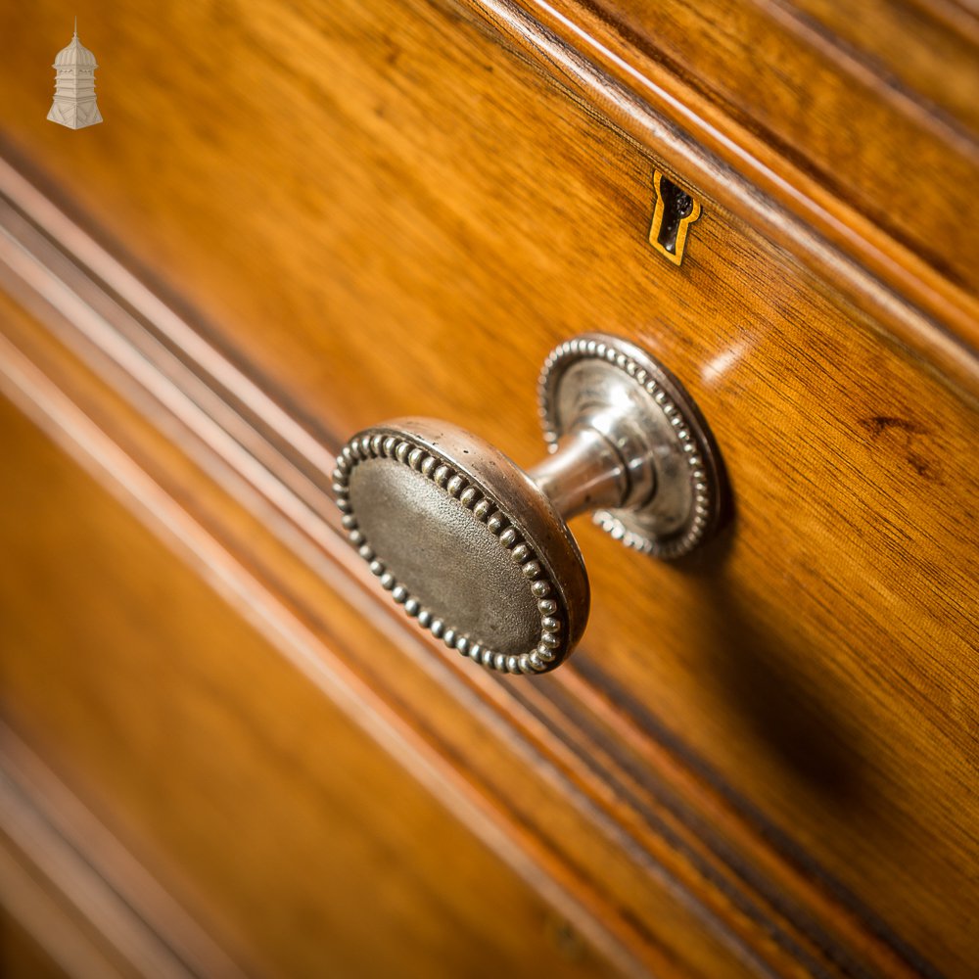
<question>The tarnished silver hardware and the keyhole: which is the larger item?</question>
<answer>the tarnished silver hardware</answer>
<question>Give me the longest visible dimension of the round backplate. Give it in cm. Round it. Write numbers in words.</question>
<answer>five centimetres</answer>
<question>The tarnished silver hardware — how wide is it in reality? Give it in cm. Round it. Write numbers in words.</question>
<answer>four centimetres</answer>
<question>What's the z-distance of the tarnished silver hardware from the camera? Give it in cm. Round it. Write numbers in words.</question>
<answer>thirty-five centimetres</answer>
